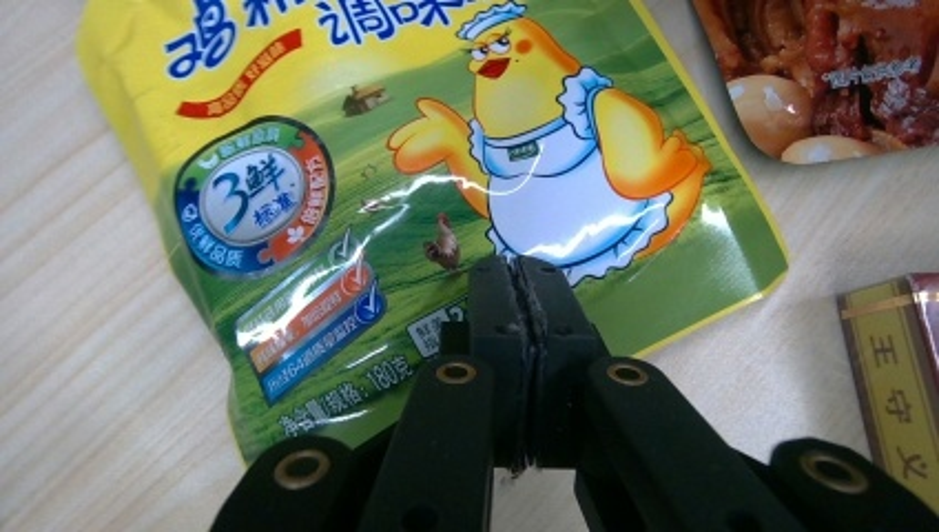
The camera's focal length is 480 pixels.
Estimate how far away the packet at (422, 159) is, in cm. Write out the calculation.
Actual size ≈ 14.0 cm
Endpoints: (164, 242), (683, 76)
Size in the image = sqrt((683 - 164)^2 + (242 - 76)^2) = 545 px
Distance from the camera = focal length * actual size / size in the image = 480 * 14.0 / 545 = 12.3 cm
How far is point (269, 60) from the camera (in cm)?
12.9
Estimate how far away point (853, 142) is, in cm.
12.0
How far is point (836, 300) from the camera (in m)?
0.119
